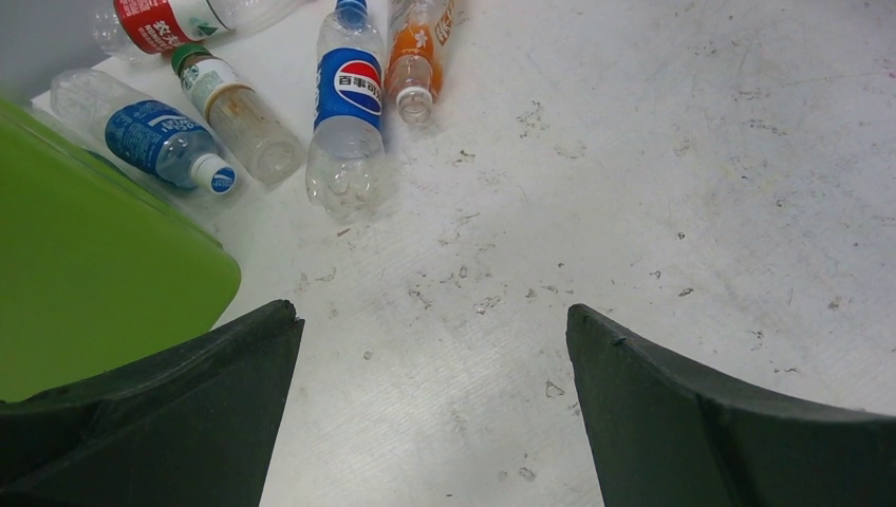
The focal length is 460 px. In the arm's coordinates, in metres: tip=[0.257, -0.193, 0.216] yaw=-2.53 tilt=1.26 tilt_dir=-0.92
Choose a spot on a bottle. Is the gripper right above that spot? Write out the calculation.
Bottle: at (153, 137)
Going straight down, the gripper lands at: (478, 381)
Offset right in the image ≈ -0.268 m
Offset up in the image ≈ 0.196 m
Image right, in the arm's axes = (cos(yaw), sin(yaw)) = (cos(-2.53), sin(-2.53)) = (-0.819, -0.574)
Image up, in the arm's axes = (-sin(yaw), cos(yaw)) = (0.574, -0.819)
Move = offset right · image right + offset up · image up = -0.268 · (-0.819, -0.574) + 0.196 · (0.574, -0.819) = (0.332, -0.007) m
New position = tip + move = (0.257, -0.193) + (0.332, -0.007) = (0.589, -0.200) m
Length of the move = √(0.332² + (-0.007)²) = 0.332 m
Lined up (within 0.02 m)? 0.332 ≥ 0.02, so no
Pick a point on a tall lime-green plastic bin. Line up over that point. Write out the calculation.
Tall lime-green plastic bin: at (119, 279)
Going straight down, the gripper lands at: (478, 381)
Offset right in the image ≈ -0.218 m
Offset up in the image ≈ 0.053 m
Image right, in the arm's axes = (cos(yaw), sin(yaw)) = (cos(-2.53), sin(-2.53)) = (-0.819, -0.574)
Image up, in the arm's axes = (-sin(yaw), cos(yaw)) = (0.574, -0.819)
Move = offset right · image right + offset up · image up = -0.218 · (-0.819, -0.574) + 0.053 · (0.574, -0.819) = (0.209, 0.082) m
New position = tip + move = (0.257, -0.193) + (0.209, 0.082) = (0.466, -0.111) m
Length of the move = √(0.209² + 0.082²) = 0.225 m
Already lined up (within 0.02 m)? 0.225 ≥ 0.02, so no
